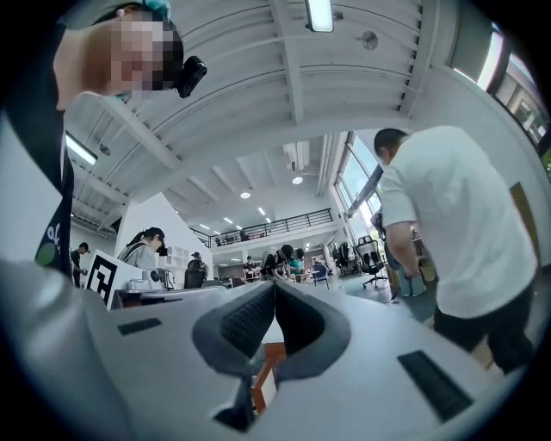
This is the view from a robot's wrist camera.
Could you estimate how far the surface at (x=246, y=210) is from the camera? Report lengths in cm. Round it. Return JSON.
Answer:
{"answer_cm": 682}
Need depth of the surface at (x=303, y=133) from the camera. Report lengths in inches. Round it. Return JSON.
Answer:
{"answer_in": 57}
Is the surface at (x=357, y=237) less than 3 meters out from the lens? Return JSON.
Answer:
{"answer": false}
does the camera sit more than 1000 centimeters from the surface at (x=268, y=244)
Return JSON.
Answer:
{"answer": false}
